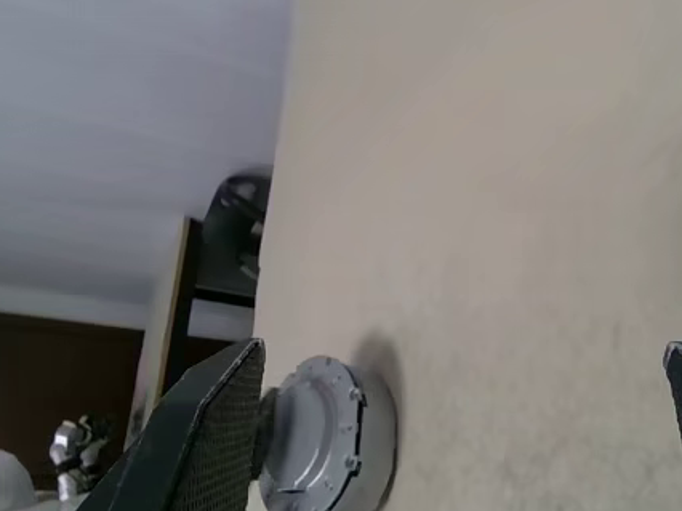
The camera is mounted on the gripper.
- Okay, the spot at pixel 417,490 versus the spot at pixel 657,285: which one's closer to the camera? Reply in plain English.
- The spot at pixel 657,285 sits closer.
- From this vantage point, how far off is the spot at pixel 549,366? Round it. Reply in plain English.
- I'd say 9 inches.
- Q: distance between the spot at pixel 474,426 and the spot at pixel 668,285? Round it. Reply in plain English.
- About 4 inches, straight-line.
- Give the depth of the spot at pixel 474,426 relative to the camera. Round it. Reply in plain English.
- Somewhere near 10 inches.
